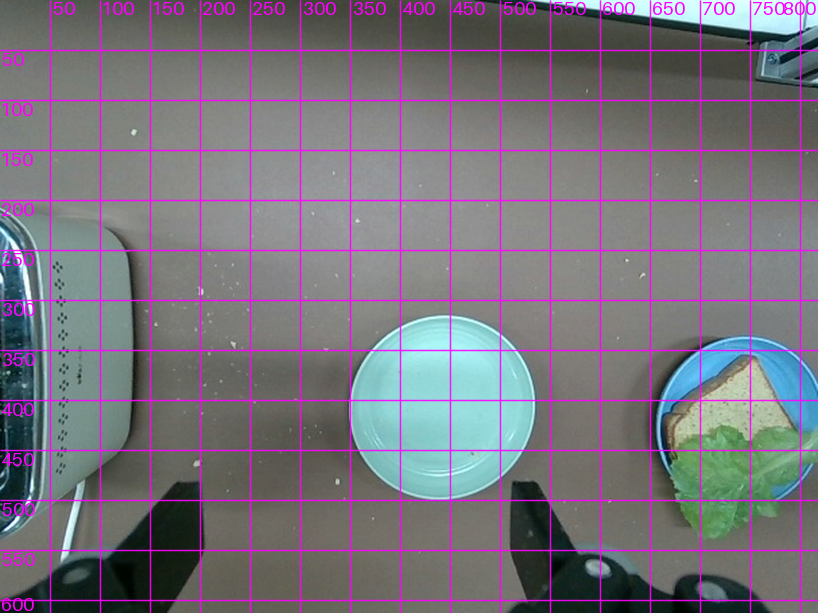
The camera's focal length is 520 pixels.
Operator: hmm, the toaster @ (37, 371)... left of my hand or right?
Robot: left
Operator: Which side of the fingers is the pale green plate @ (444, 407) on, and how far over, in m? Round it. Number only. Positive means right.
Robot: +0.07
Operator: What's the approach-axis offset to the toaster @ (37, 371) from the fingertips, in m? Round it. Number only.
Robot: 0.21
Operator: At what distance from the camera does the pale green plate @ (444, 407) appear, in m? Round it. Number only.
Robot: 0.57
